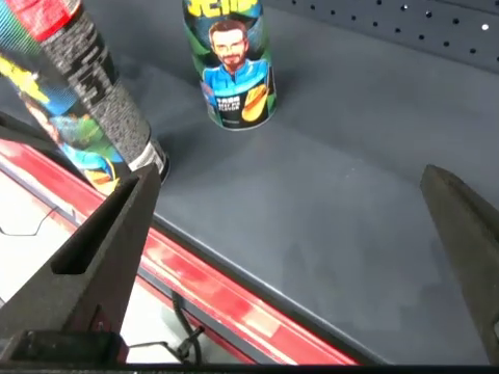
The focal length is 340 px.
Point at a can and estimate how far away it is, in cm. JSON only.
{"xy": [226, 29], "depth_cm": 23.2}
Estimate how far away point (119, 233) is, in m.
0.084
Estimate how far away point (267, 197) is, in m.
0.250
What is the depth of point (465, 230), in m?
0.092
